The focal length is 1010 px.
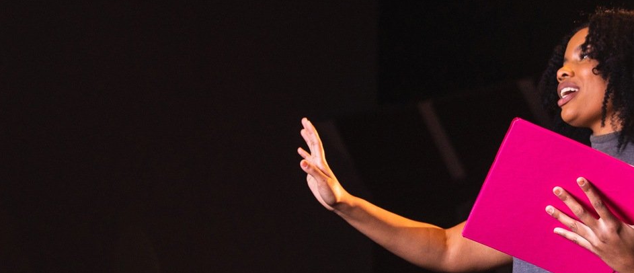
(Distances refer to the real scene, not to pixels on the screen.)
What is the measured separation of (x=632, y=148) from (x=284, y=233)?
8.25 metres

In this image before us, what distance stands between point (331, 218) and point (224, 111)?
1590mm

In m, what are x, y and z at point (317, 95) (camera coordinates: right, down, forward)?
(0.01, -0.40, 10.04)

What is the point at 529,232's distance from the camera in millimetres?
1077

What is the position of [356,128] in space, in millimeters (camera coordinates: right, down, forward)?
(391, -76, 9933)

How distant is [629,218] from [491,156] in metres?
8.71

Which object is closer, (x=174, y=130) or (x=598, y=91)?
(x=598, y=91)

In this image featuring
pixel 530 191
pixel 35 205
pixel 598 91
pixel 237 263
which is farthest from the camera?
pixel 237 263

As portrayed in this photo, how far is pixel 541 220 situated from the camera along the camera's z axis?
106cm

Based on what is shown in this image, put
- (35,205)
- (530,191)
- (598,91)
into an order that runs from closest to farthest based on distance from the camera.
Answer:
(530,191)
(598,91)
(35,205)

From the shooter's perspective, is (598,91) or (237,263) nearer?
(598,91)

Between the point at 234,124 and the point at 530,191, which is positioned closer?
the point at 530,191

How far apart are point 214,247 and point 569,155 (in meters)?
7.96

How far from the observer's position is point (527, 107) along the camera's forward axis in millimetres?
9044

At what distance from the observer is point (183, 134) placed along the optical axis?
28.8 ft

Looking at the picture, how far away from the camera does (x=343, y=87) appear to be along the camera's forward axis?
10295 mm

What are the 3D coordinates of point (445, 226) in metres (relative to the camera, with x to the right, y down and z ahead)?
(1.32, 0.92, 10.28)

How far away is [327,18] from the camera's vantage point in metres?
10.2

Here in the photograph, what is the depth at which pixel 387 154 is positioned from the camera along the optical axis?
32.8ft

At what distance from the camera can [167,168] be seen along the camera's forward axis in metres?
8.55

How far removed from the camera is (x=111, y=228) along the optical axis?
8033 mm

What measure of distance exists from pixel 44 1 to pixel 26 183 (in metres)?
1.35

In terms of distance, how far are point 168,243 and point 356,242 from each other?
2.29m
